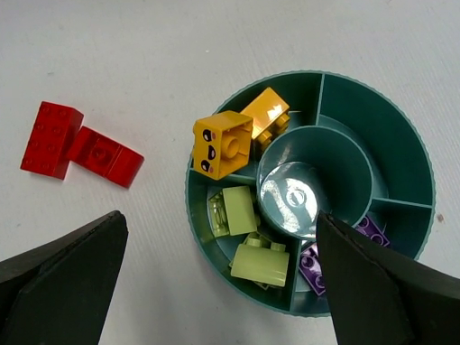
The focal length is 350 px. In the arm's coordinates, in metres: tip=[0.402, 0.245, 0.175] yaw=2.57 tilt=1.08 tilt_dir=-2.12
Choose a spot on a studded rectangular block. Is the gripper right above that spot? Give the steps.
Studded rectangular block: at (58, 122)
Going straight down, the gripper lands at: (230, 231)
Error right in the image ≈ -0.155 m
Error up in the image ≈ 0.097 m
Image right, in the arm's axes = (cos(yaw), sin(yaw)) = (cos(2.57), sin(2.57)) = (-0.841, 0.541)
Image up, in the arm's axes = (-sin(yaw), cos(yaw)) = (-0.541, -0.841)
Move = error right × image right + error up × image up = -0.155 × (-0.841, 0.541) + 0.097 × (-0.541, -0.841) = (0.078, -0.165) m
New position = tip + move = (0.402, 0.245) + (0.078, -0.165) = (0.480, 0.080) m
Length of the move = √(0.078² + (-0.165)²) = 0.183 m
Lined up (within 0.02 m)? 0.183 ≥ 0.02, so no
